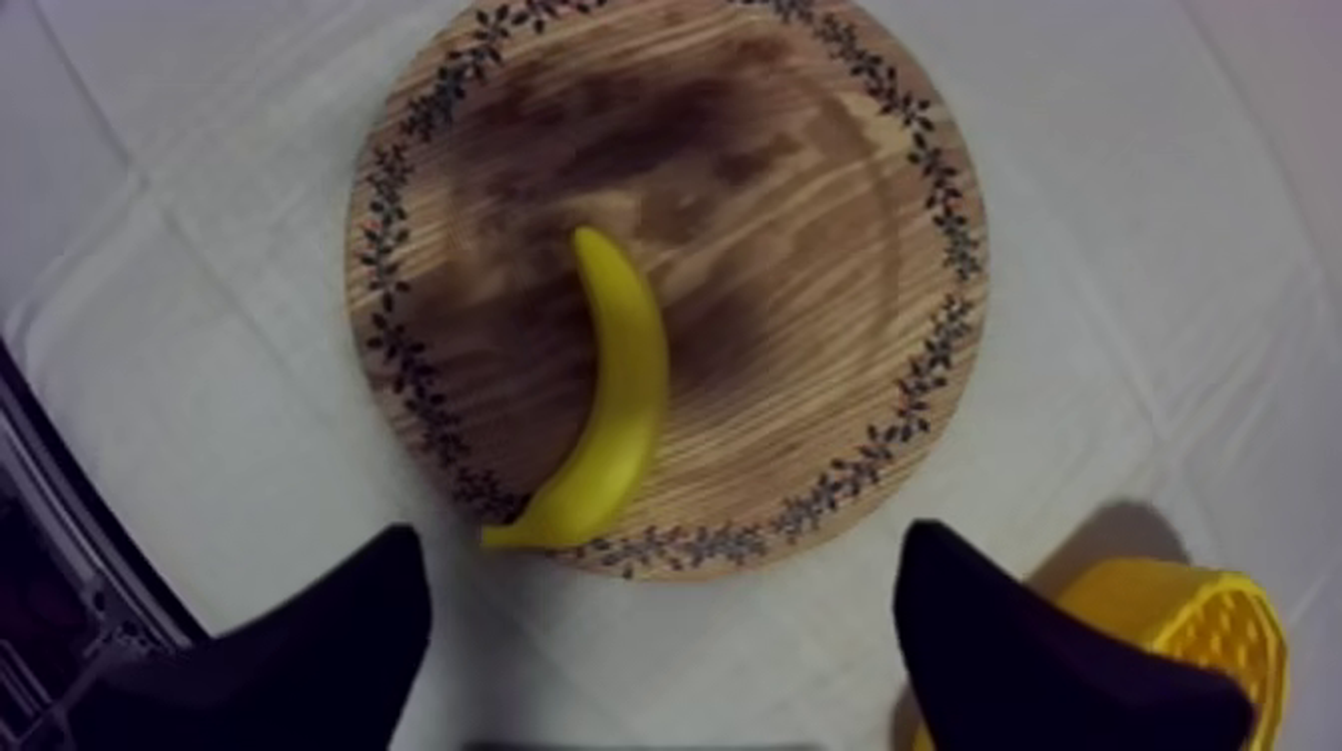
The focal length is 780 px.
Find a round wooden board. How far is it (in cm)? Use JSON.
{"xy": [723, 128], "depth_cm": 34.9}
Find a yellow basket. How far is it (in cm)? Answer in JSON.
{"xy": [1185, 612], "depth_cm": 29.0}
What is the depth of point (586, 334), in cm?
34.8
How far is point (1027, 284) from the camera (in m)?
0.377
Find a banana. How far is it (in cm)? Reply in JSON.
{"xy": [576, 506], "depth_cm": 31.6}
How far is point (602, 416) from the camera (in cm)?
31.7
